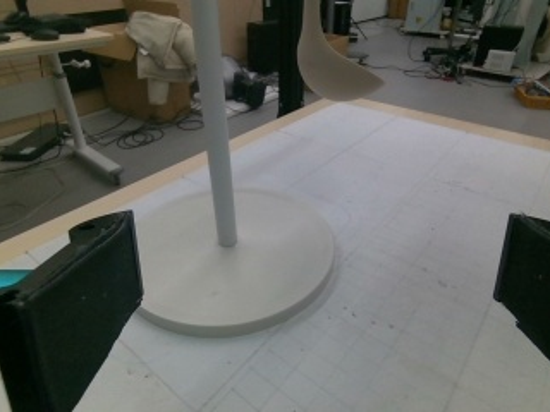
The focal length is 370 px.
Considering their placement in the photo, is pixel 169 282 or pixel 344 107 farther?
pixel 344 107

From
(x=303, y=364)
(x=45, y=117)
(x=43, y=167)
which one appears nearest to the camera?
(x=303, y=364)

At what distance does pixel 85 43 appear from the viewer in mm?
1404

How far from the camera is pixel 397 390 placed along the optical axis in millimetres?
254

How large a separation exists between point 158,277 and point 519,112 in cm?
299.6

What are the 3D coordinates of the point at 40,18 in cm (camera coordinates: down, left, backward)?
(-75.3, 93.7, -149.4)

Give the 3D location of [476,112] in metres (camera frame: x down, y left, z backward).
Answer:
(-0.659, -1.422, -2.591)

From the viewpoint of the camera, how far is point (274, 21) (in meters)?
3.27

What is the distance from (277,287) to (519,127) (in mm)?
2630

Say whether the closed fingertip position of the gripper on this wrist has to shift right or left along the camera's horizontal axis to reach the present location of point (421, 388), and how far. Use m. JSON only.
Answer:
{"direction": "right", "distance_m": 0.090}

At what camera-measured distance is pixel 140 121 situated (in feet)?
8.15

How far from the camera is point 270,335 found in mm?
293

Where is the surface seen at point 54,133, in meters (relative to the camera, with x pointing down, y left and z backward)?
(-0.421, 1.271, -2.155)

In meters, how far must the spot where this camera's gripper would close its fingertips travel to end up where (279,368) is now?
0.19

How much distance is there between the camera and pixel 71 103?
185.5 centimetres

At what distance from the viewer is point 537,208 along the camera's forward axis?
0.44m

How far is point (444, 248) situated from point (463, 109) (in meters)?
2.65

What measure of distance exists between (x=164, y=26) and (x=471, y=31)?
303.5 cm

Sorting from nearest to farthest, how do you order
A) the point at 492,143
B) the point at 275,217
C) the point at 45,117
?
the point at 275,217
the point at 492,143
the point at 45,117

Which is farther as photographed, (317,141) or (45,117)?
(45,117)

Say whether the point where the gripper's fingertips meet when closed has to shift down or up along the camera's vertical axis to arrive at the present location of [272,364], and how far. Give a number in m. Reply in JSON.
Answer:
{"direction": "down", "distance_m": 0.109}

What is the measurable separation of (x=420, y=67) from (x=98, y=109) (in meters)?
2.89

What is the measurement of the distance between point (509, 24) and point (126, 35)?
3.25 metres

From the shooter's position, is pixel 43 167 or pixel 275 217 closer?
pixel 275 217

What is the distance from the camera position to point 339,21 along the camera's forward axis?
138.33 inches

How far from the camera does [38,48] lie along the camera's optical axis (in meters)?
1.32

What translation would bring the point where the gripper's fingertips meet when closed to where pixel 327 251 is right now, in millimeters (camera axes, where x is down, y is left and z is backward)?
(36, -39, -247)
